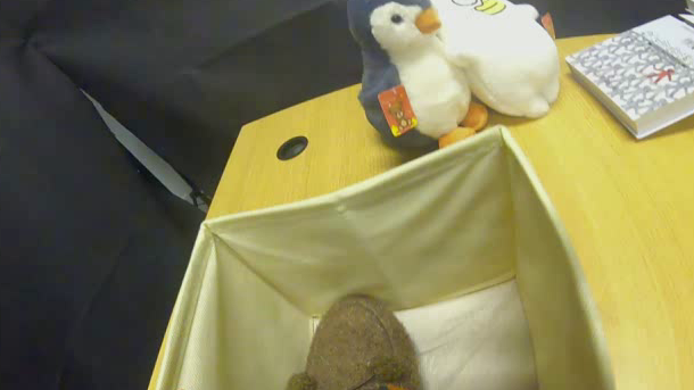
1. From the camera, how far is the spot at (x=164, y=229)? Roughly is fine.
851 millimeters
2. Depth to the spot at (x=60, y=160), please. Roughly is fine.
635 millimeters
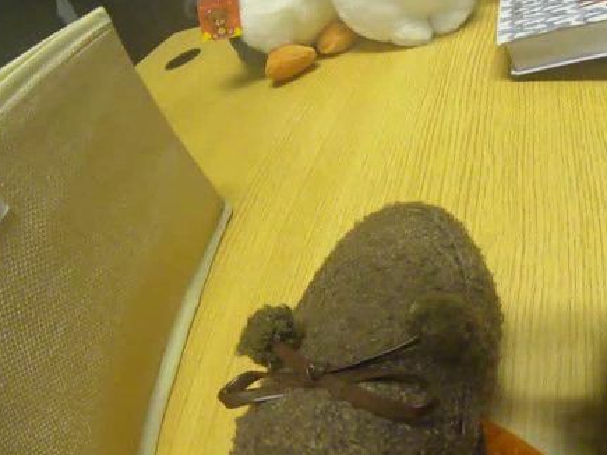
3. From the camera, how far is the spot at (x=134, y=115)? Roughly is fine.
232 millimeters
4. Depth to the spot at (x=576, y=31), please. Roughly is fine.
253 millimeters
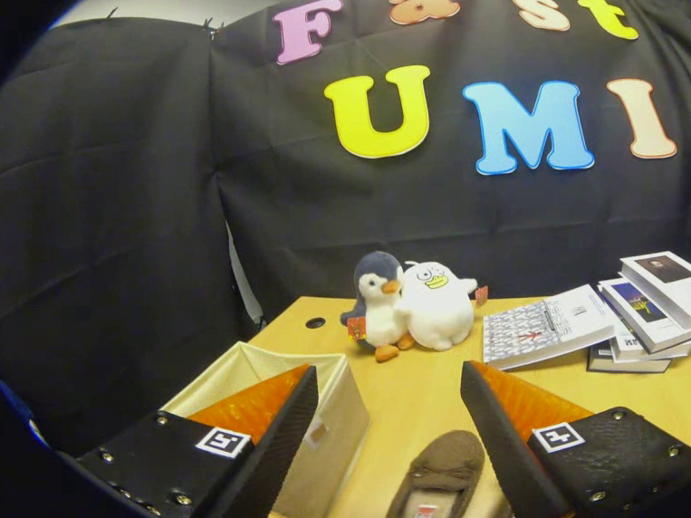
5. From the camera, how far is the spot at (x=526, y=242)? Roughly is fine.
738 millimeters
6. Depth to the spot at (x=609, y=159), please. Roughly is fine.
545 millimeters
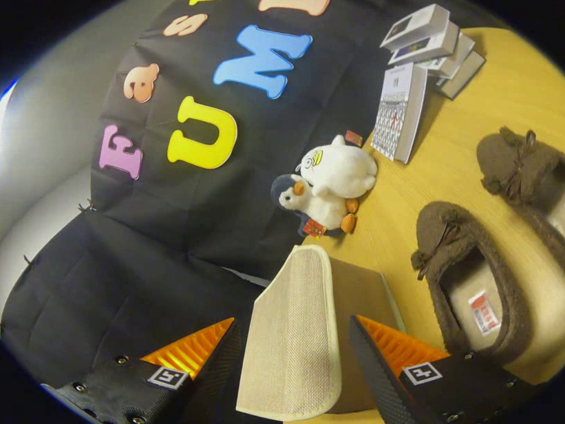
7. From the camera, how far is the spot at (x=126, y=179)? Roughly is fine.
992 millimeters
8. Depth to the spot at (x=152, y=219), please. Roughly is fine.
1086 millimeters
